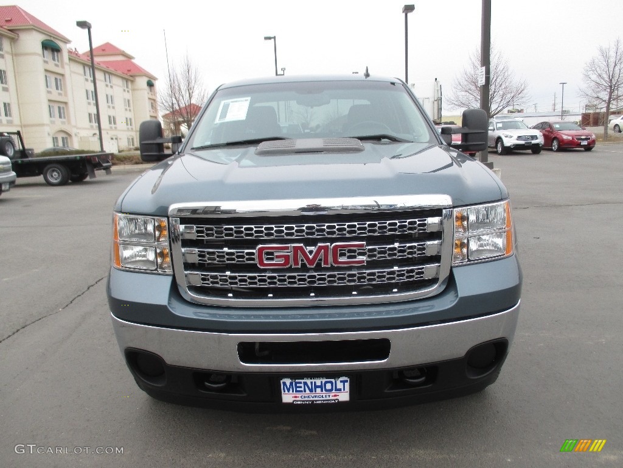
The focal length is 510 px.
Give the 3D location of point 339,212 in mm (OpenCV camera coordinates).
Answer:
(116, -88, 2145)

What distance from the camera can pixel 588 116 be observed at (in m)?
63.9

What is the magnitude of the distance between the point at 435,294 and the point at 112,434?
184 centimetres

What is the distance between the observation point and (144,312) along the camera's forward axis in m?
2.23

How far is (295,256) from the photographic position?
218 centimetres

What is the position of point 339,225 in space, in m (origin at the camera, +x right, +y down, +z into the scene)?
(0.12, -0.03, 2.17)

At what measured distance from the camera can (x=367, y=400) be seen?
7.36 feet

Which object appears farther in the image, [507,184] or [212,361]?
[507,184]

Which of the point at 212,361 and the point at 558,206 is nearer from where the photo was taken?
the point at 212,361

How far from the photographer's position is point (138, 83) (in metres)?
75.0

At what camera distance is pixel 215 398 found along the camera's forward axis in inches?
89.8

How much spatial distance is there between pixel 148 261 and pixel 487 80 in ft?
35.5

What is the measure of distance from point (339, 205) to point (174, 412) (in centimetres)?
163

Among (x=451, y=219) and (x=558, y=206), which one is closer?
(x=451, y=219)

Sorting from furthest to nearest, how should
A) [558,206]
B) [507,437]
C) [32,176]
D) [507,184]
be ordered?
[32,176] > [507,184] > [558,206] > [507,437]

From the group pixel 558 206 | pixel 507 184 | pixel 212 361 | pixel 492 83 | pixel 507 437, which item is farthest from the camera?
pixel 492 83

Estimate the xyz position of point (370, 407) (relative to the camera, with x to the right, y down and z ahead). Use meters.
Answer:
(0.26, 0.77, 2.27)

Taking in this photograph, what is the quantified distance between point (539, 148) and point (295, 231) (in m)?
25.0

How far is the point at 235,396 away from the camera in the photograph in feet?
7.42

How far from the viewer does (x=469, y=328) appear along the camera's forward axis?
2180mm

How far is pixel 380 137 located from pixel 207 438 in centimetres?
212

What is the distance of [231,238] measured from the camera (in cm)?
220

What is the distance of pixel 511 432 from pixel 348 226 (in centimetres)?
143
